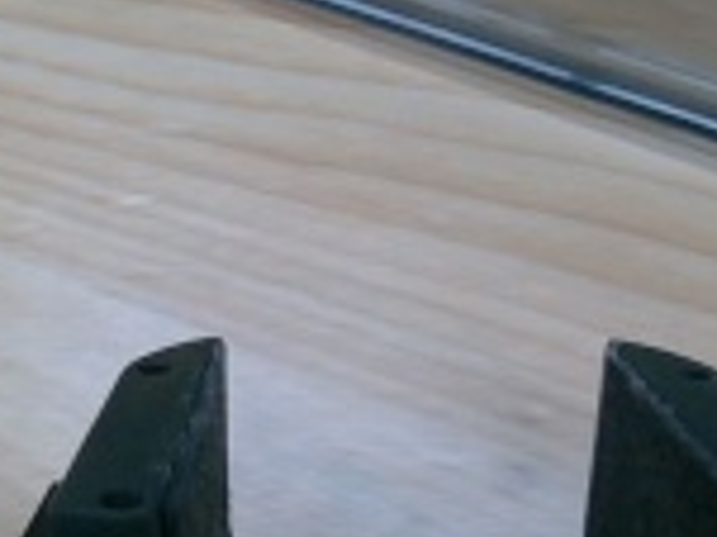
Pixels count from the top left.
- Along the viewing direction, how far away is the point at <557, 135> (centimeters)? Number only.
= 15.9
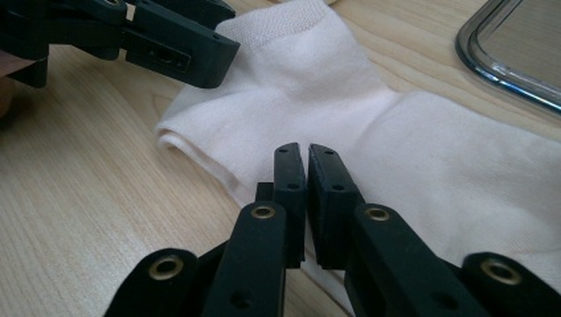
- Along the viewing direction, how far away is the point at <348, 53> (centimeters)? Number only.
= 10.5
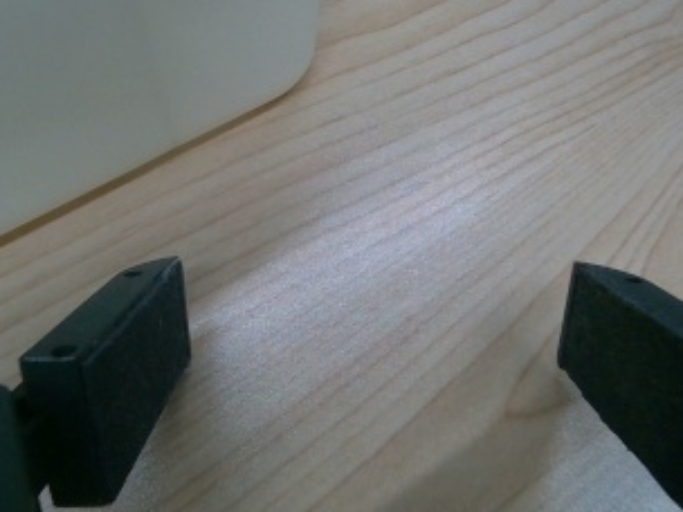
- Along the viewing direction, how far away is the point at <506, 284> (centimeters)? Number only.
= 11.5
